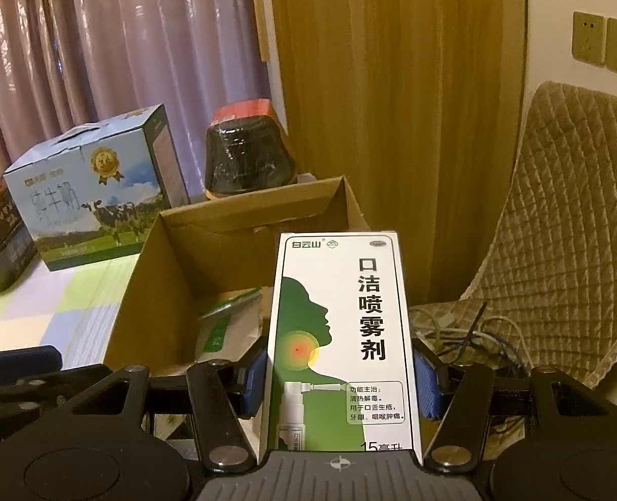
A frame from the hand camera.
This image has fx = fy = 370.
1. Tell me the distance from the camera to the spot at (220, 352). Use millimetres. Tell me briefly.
The depth of the spot at (220, 352) is 320 mm.
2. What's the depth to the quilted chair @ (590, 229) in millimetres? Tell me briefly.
The camera depth at the quilted chair @ (590, 229) is 489 mm.
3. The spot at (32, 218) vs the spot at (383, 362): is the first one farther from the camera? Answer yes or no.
yes
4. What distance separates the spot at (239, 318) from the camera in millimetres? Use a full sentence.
Measured from the camera, the spot at (239, 318) is 359 mm away.
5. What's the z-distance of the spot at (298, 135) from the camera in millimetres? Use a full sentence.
From the viewpoint of this photo, the spot at (298, 135) is 685 mm away.
